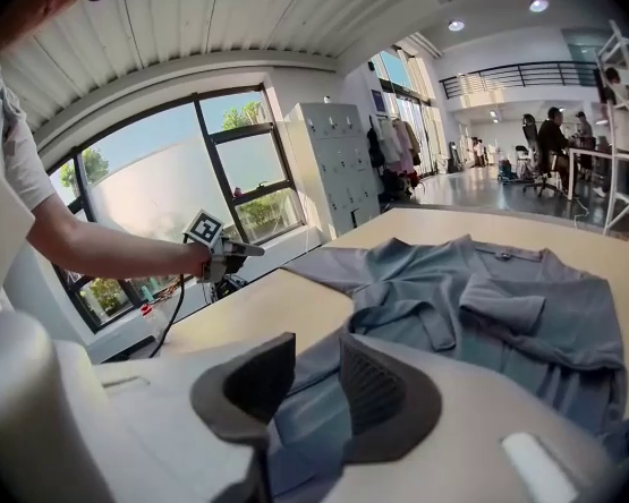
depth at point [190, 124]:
152cm
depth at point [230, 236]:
210cm
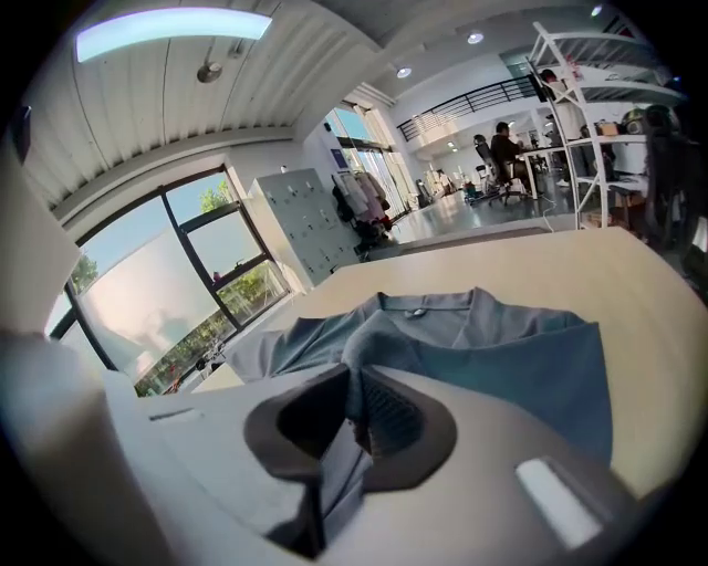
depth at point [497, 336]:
16cm
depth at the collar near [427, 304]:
28cm
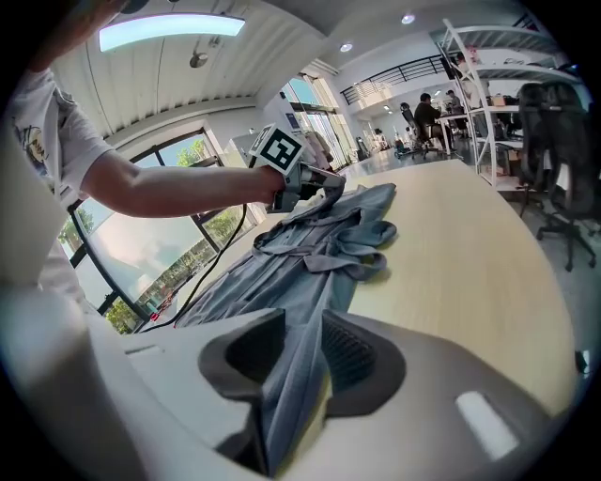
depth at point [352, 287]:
18cm
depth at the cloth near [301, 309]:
18cm
